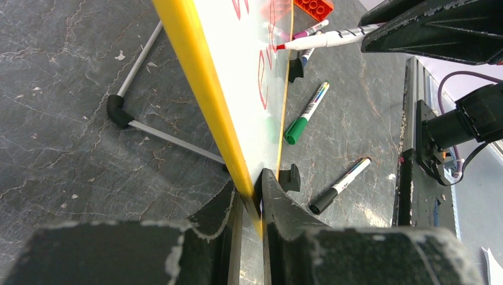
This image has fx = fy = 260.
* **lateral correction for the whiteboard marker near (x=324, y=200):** 0.073 m to the right.
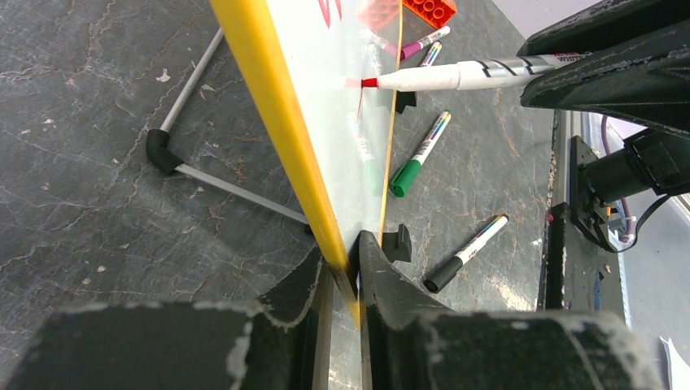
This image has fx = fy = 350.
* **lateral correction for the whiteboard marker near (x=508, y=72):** 0.057 m to the right.
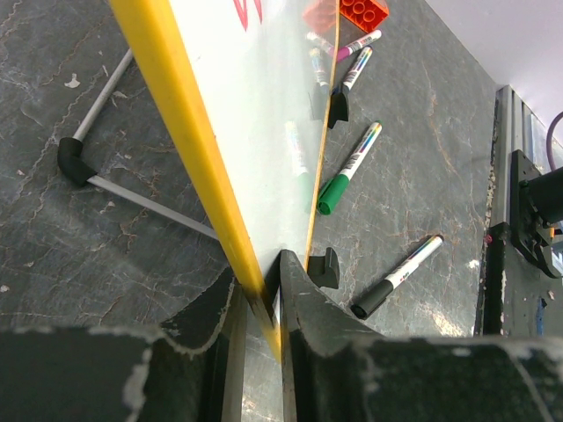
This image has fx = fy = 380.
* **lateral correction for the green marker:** 0.051 m to the right.
